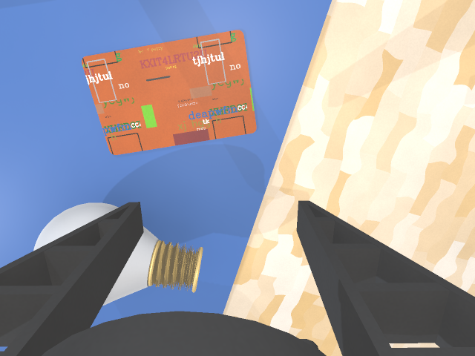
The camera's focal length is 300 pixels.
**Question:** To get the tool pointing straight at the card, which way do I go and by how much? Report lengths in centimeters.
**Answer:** 2.8cm left, 4.7cm up

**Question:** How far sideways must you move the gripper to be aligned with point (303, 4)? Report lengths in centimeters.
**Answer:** 4.1cm right

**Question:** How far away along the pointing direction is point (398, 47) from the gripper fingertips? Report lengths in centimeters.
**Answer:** Around 6.0cm

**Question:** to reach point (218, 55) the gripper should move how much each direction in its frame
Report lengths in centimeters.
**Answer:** 0.2cm left, 6.6cm up, 5.6cm forward

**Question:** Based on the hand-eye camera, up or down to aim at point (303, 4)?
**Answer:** Up

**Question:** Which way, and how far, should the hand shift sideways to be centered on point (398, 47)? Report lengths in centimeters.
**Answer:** 9.3cm right

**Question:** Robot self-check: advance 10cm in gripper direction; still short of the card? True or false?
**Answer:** False

